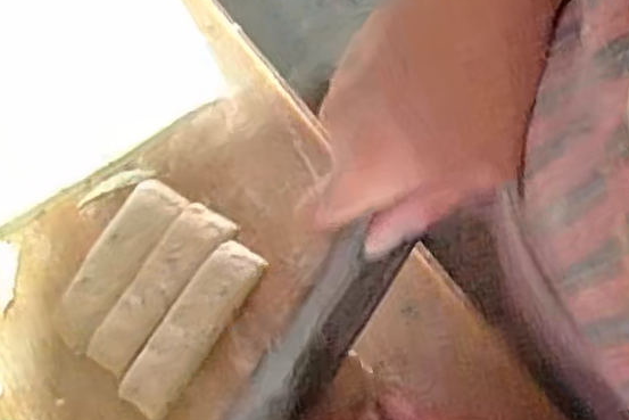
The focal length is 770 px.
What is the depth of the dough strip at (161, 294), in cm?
38.1
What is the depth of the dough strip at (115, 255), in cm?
38.3
